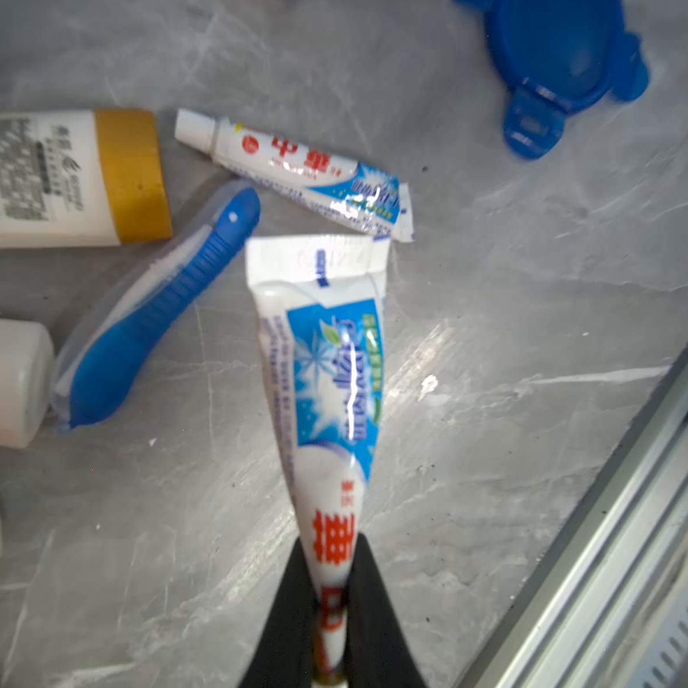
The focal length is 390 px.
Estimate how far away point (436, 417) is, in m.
0.198
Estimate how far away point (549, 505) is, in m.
0.224
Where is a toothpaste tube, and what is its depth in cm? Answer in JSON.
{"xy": [335, 185], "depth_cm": 16.1}
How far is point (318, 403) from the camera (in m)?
0.070
